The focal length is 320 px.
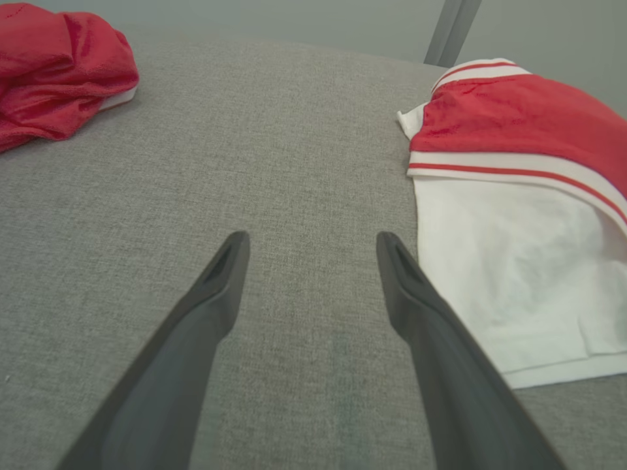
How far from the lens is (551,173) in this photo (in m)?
0.168

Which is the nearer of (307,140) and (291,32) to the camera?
(307,140)

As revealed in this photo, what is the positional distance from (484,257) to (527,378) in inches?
2.25

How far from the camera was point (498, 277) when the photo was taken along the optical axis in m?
0.156

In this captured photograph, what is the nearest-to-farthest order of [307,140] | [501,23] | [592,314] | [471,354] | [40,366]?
[471,354]
[40,366]
[592,314]
[307,140]
[501,23]

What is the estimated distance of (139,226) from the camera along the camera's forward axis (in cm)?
16.0

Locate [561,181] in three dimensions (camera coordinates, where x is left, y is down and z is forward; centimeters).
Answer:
(-12.9, -2.8, 16.5)

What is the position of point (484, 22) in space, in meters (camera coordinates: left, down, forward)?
(-0.342, -0.424, 0.616)

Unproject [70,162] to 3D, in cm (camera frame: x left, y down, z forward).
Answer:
(14.5, -4.3, 18.0)

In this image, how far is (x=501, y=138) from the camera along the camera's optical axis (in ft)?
0.612

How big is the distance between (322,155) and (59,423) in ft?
0.616

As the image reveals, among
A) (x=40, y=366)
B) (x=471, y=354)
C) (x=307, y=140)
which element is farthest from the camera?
(x=307, y=140)

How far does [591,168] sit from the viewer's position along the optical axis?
0.536ft

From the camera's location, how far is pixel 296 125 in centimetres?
23.1

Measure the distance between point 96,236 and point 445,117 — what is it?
0.212 metres

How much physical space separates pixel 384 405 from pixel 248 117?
200mm

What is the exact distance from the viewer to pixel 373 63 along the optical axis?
0.341 m

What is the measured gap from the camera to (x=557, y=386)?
0.142 m

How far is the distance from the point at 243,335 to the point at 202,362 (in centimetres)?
6.4

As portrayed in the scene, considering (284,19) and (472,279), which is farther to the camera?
(284,19)

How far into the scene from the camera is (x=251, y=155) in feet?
0.665

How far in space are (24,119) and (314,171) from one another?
0.584 feet

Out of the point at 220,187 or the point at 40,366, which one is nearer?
the point at 40,366
